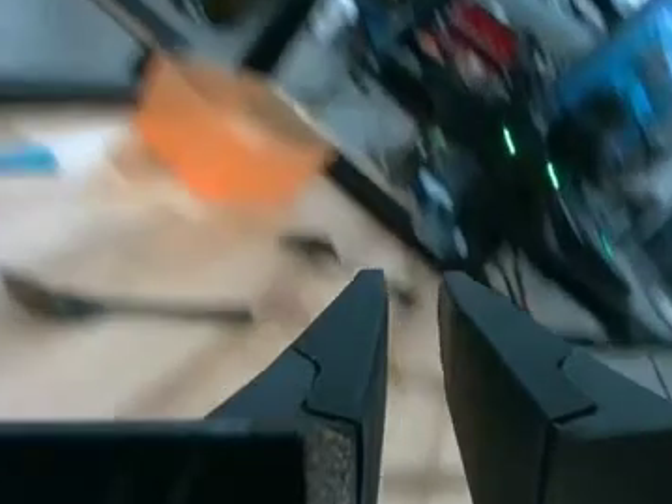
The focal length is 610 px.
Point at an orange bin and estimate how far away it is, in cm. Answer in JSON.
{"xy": [227, 133], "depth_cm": 51.7}
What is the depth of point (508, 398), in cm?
7.1
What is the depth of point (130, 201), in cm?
44.7
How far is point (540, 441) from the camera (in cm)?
6.2
